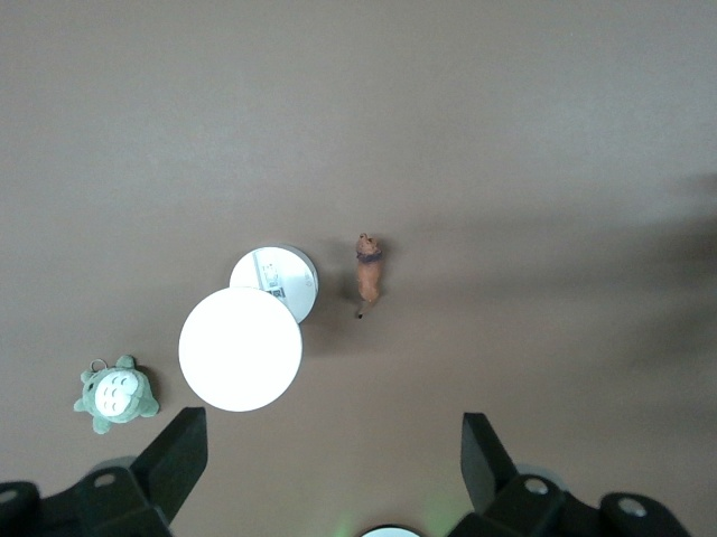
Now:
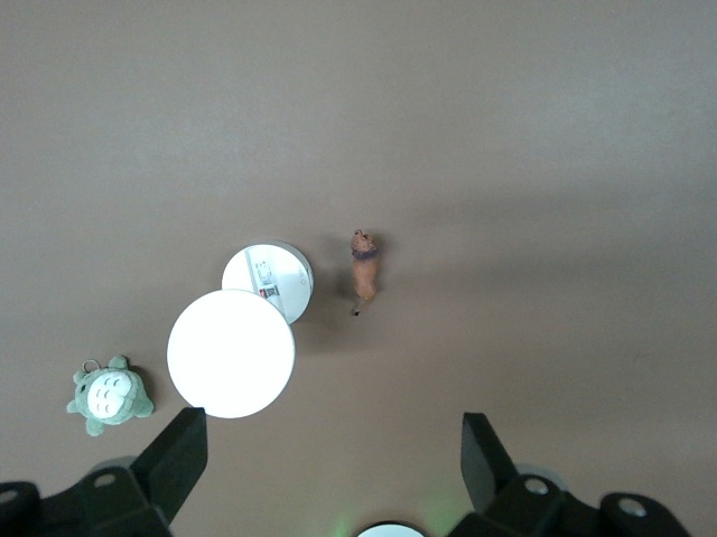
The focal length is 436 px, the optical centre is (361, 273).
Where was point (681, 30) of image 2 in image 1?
[675, 47]
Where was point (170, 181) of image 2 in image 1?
[181, 185]
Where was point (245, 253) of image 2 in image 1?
[253, 255]
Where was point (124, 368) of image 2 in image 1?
[131, 368]
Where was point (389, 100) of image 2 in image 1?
[394, 109]
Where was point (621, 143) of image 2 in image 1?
[618, 153]
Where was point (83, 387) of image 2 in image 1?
[91, 386]
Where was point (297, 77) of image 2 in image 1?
[306, 87]
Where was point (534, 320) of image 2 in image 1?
[534, 325]
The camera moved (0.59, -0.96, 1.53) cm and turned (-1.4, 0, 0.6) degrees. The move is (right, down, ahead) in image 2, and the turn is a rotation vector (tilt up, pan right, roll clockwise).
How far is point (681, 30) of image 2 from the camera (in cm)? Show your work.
Match in image 1: (675, 47)
Lens distortion: small
Without the rotation = (675, 47) rotated by (1.4, 0, -0.6) degrees = (677, 30)
Disparity in x = 677 - 681 = -4 px, too small to triangulate
Estimated depth ~ 53.3 cm
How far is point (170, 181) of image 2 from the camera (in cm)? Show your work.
Match in image 1: (181, 185)
Lens distortion: small
Without the rotation = (181, 185) rotated by (1.4, 0, -0.6) degrees = (179, 176)
Disparity in x = 179 - 170 = 9 px, too small to triangulate
Estimated depth ~ 57.5 cm
